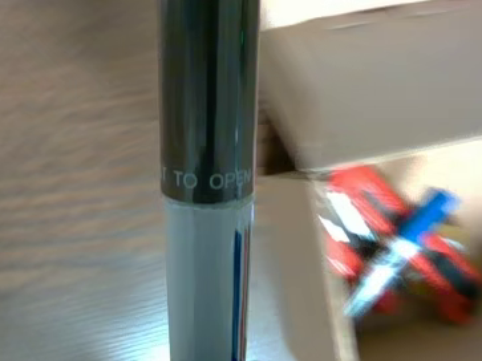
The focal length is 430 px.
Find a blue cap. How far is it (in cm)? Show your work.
Position in the image: (440, 205)
Opposite edges: (405, 238), (449, 194)
Size in the image = √((449 - 405)² + (238 - 194)²) = 62 px
Physical size ≈ 3.8 cm
Depth = focal length × physical size / size in the image = 430 × 3.8 / 62 = 26.4 cm
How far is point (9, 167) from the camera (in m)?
0.281
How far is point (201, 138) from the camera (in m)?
0.065
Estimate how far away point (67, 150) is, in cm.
28.4
